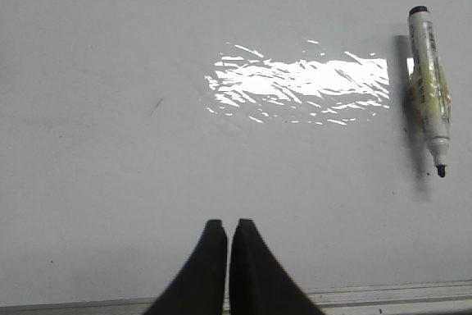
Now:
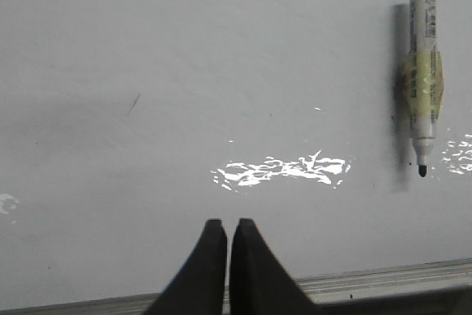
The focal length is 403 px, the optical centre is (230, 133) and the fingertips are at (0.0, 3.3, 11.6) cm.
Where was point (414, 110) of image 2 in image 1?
[425, 112]
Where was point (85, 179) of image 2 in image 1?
[102, 172]
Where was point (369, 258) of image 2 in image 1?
[396, 270]
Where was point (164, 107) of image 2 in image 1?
[184, 110]
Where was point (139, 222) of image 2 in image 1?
[150, 219]
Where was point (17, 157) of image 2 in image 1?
[40, 148]
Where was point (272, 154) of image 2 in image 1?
[287, 160]
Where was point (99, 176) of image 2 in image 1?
[116, 170]
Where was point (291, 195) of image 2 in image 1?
[308, 200]
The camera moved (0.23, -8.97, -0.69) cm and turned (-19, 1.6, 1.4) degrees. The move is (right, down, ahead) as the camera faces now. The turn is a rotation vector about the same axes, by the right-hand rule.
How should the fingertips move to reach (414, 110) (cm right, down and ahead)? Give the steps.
In image 1: (425, 112)
Lens distortion: small
Without the rotation = (425, 112) rotated by (19, -1.6, -1.4) degrees = (424, -34)
Shift in y = -34 - 110 = -144 px
Pixels from centre = -34 - 133 = -167 px
Depth = (focal length * move down - pixels from centre * move ahead) / shift = (403 * (-8.97) - (-167) * (-0.69)) / (-144) = (-3614.91 - 115.23) / (-144) = -3730.14 / (-144) = 25.9 cm
Right of the camera = (x - centre x) * depth / focal length = (414 - 230) * 25.9 / 403 = 11.8 cm
Down from the camera = (y - centre y) * depth / focal length = (110 - 133) * 25.9 / 403 = -1.5 cm
From the fingertips = (right, down, depth) - fingertips = (11.8, -1.5, 25.9) - (0.0, 3.3, 11.6) = (11.8, -4.8, 14.3) cm
If I closed now, would that point be between the fingertips? no
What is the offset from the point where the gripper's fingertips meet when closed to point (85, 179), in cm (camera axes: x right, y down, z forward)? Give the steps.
In image 1: (102, 172)
Lens distortion: small
Without the rotation = (102, 172) rotated by (19, -1.6, -1.4) degrees = (86, 40)
Shift in y = 40 - 179 = -139 px
Pixels from centre = 40 - 133 = -93 px
Depth = (focal length * move down - pixels from centre * move ahead) / shift = (403 * (-8.97) - (-93) * (-0.69)) / (-139) = (-3614.91 - 64.17) / (-139) = -3679.08 / (-139) = 26.5 cm
Right of the camera: about -9.4 cm
Down from the camera: about 2.9 cm
From the fingertips = (right, down, depth) - fingertips = (-9.4, 2.9, 26.5) - (0.0, 3.3, 11.6) = (-9.4, -0.4, 14.9) cm
If I closed now, would that point be between the fingertips? no
